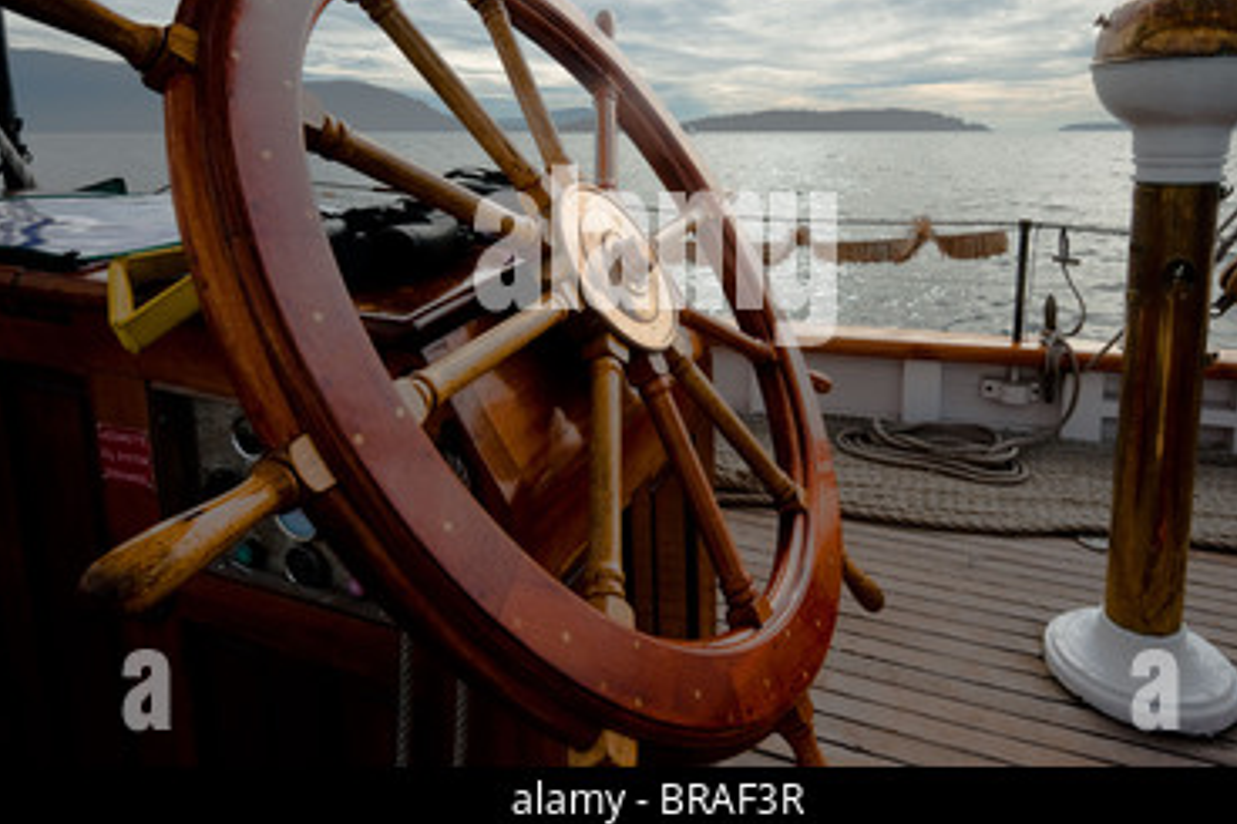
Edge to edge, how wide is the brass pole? ~0.14 meters
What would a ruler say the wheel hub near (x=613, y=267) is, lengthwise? ~0.22 meters
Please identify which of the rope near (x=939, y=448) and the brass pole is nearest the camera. the brass pole
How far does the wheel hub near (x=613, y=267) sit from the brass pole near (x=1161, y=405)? ~1.13 meters
